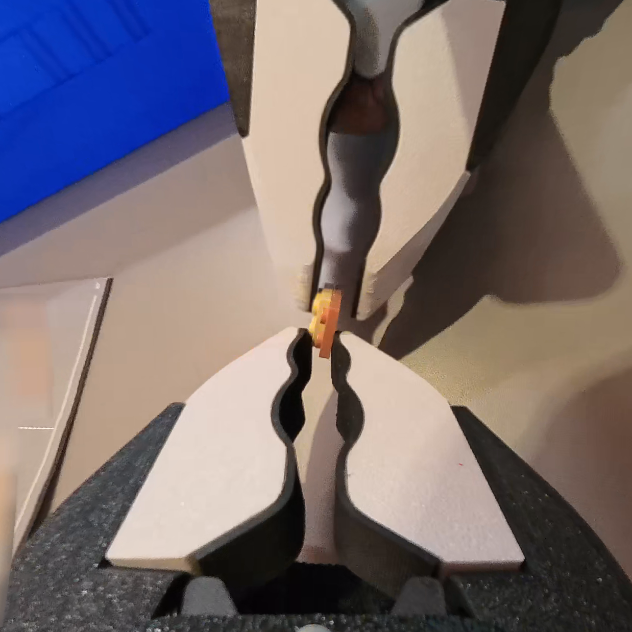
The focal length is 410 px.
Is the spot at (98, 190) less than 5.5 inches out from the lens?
No.
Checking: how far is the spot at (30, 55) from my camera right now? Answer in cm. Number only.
22.3
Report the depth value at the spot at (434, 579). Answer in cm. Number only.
5.7
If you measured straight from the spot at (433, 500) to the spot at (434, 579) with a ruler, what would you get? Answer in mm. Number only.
14
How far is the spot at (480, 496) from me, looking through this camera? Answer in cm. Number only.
6.9
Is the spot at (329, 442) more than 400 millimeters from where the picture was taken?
No.
